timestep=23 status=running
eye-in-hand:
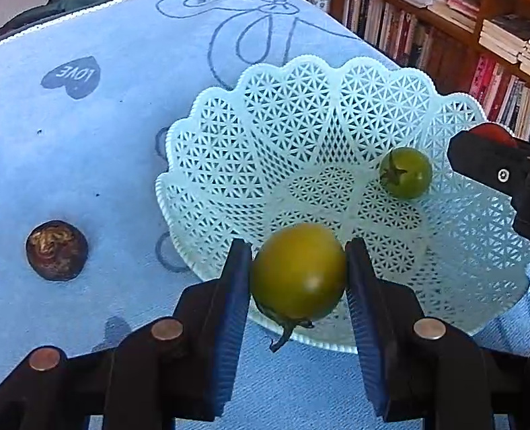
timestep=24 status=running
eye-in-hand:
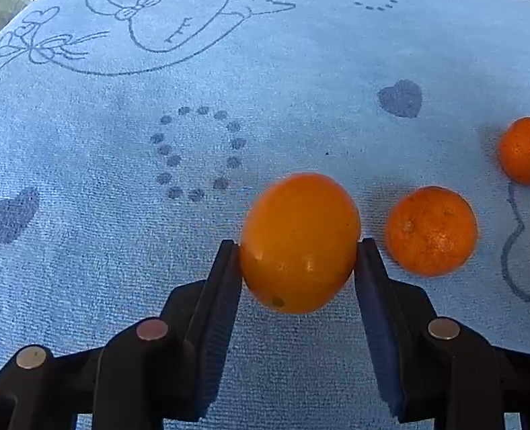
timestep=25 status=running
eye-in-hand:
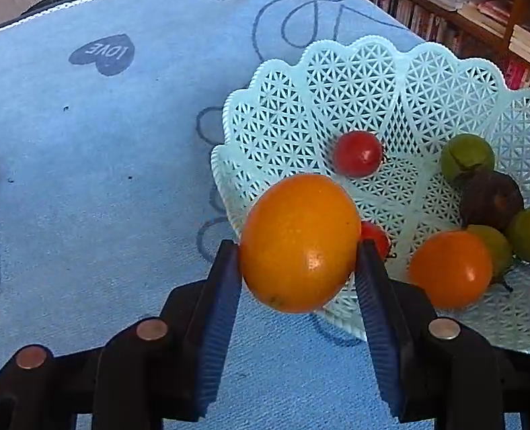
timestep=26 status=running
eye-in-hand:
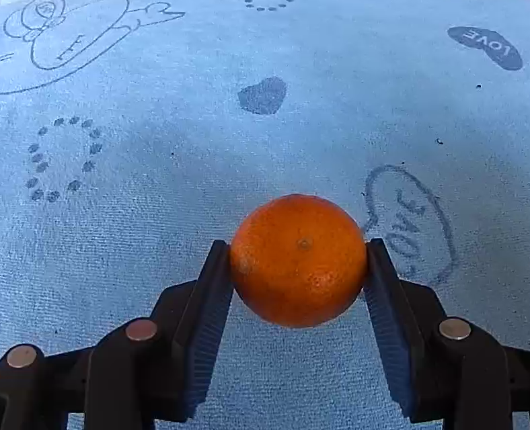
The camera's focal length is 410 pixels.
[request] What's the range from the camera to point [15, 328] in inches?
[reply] 6 inches or so.
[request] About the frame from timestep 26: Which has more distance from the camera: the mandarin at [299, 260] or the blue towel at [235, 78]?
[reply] The blue towel sits farther back.
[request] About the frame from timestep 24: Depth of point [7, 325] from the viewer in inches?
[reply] The depth is 6 inches.
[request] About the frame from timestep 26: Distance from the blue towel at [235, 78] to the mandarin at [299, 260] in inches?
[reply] Close to 8 inches.
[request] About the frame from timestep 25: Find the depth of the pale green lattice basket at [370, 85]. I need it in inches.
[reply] About 10 inches from the camera.
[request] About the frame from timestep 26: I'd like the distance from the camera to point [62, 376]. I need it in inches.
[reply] 3 inches or so.
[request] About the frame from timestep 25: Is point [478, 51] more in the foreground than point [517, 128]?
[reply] no
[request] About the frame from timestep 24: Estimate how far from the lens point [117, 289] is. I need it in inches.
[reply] About 7 inches from the camera.
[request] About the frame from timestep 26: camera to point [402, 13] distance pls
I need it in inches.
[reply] That's 13 inches.
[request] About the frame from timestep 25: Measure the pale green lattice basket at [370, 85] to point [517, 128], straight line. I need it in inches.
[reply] Estimated: 4 inches.
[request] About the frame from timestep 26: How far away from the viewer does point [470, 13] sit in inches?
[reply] Looks like 14 inches.
